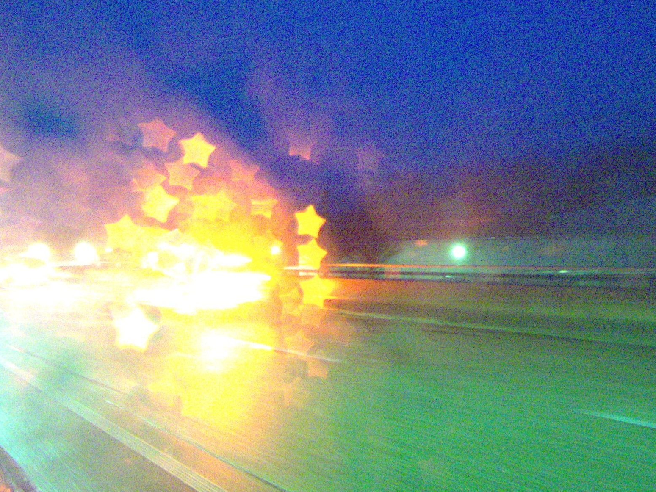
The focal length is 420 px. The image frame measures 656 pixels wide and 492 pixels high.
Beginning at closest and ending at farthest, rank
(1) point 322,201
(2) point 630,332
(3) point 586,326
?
1. (2) point 630,332
2. (3) point 586,326
3. (1) point 322,201

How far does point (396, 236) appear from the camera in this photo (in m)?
40.9

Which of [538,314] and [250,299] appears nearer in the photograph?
[538,314]

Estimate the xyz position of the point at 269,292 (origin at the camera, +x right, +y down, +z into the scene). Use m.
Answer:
(-1.32, 1.03, 9.65)

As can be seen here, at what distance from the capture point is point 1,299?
15.7m

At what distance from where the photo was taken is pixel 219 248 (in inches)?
2593

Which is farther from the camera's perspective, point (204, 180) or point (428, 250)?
point (428, 250)

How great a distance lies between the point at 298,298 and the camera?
11.0 metres

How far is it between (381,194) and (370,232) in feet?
13.8

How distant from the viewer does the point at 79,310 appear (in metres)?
11.8

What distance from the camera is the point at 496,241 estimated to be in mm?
61914

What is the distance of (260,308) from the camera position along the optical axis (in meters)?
9.23

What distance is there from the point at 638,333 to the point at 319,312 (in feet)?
20.8

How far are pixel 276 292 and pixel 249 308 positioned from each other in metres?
0.76

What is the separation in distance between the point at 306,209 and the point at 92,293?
13.3 m

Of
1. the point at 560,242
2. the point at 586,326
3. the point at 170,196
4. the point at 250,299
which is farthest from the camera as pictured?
the point at 560,242

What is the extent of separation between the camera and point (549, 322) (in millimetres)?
7162

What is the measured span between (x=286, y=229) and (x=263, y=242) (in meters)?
3.50

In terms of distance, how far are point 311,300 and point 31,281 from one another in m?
16.1

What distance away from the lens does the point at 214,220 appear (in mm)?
72061

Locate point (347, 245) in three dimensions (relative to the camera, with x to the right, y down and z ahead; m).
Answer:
(2.00, -0.05, 43.02)

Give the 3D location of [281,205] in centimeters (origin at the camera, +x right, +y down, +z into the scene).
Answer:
(-258, -222, 2360)

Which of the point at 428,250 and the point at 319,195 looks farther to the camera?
the point at 428,250
